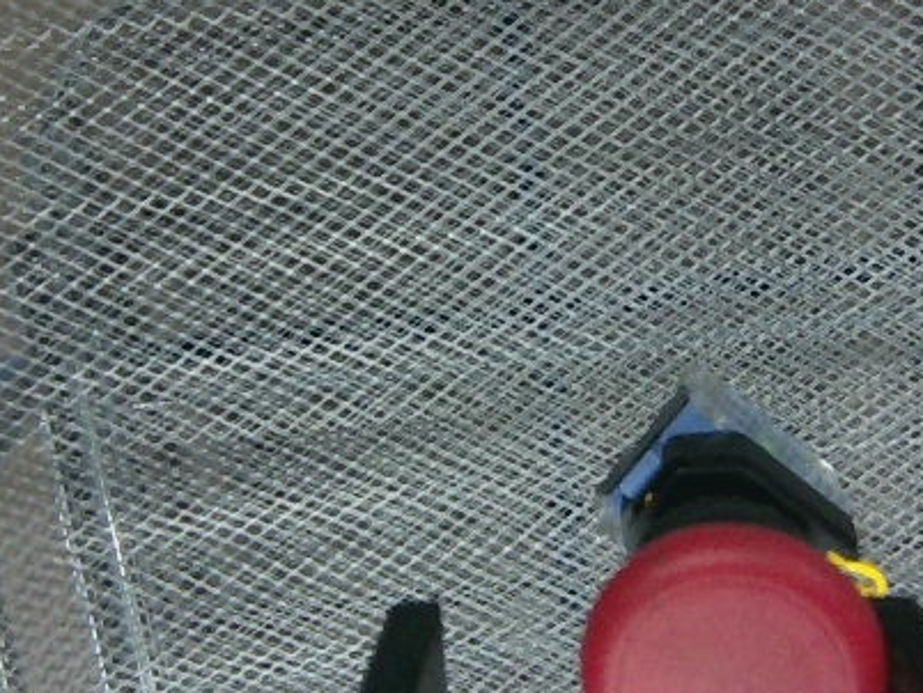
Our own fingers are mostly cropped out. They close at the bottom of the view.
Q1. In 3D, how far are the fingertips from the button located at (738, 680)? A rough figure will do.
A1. Roughly 0.03 m.

